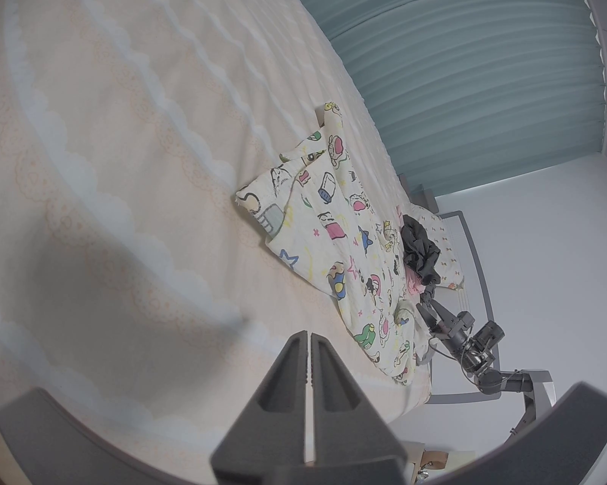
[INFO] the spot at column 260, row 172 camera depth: 0.17 metres
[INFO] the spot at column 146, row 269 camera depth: 0.09 metres
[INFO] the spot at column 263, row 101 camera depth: 0.20 metres
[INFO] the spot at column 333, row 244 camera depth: 0.20 metres
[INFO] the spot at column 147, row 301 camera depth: 0.08 metres
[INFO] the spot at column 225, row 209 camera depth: 0.13 metres
